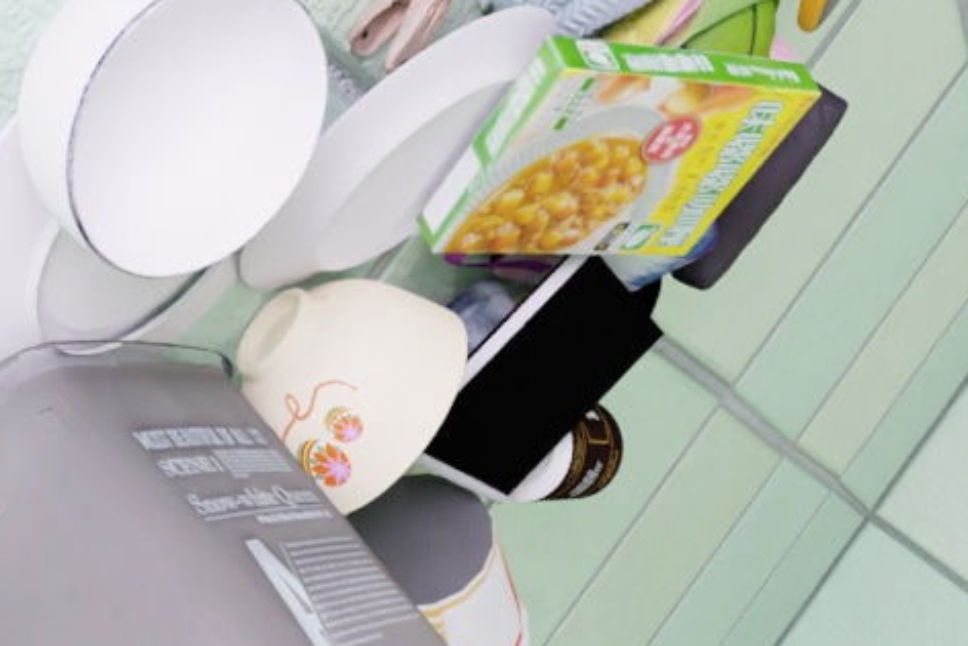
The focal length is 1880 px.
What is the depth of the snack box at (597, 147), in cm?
92.4
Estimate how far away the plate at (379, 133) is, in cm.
88.1
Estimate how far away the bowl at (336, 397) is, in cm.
90.3
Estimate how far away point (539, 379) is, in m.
1.077
